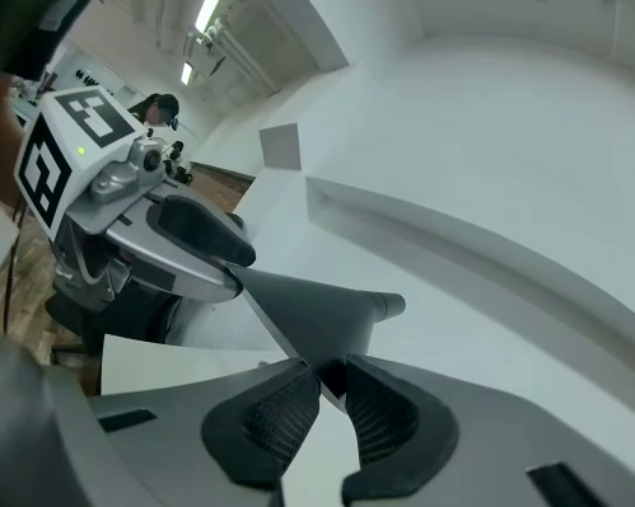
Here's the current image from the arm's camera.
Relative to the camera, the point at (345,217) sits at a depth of 84.4 cm.
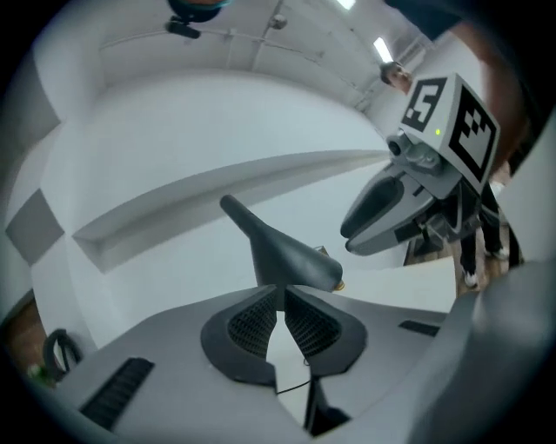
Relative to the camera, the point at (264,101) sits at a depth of 86.7 cm.
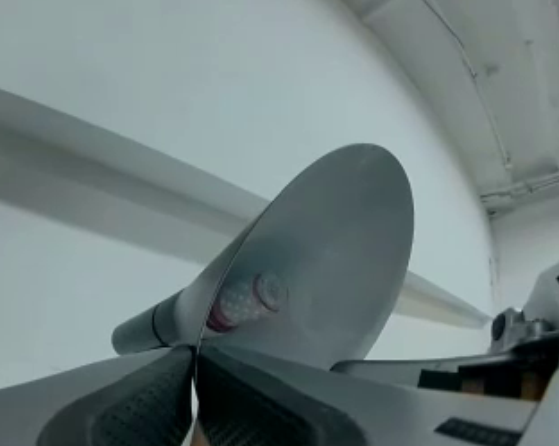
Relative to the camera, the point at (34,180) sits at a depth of 39.7 cm.
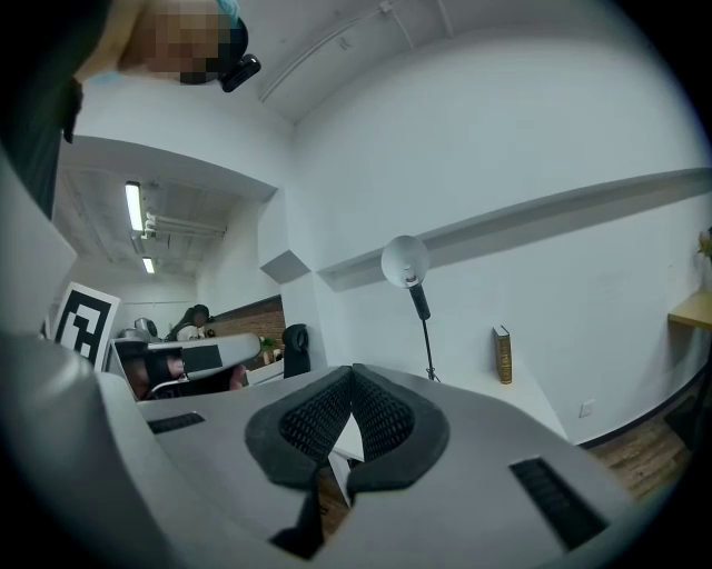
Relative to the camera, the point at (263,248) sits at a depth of 117.9 cm.
